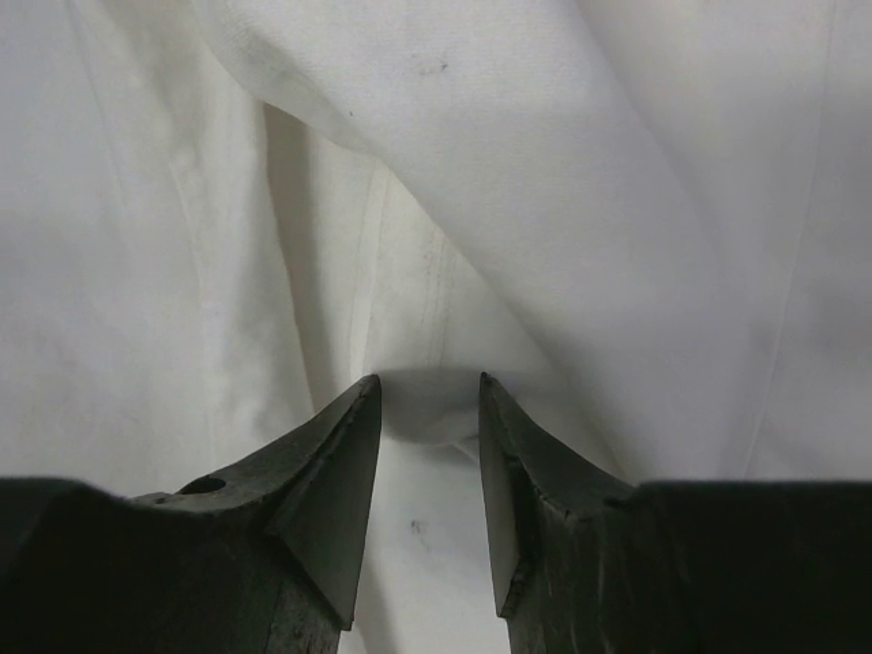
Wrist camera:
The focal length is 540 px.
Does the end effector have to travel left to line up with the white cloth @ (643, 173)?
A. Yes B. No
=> B
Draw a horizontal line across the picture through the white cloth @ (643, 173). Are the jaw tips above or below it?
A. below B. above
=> A
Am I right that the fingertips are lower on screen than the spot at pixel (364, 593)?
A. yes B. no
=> B
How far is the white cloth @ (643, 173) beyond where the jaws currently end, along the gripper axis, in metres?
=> 0.007 metres
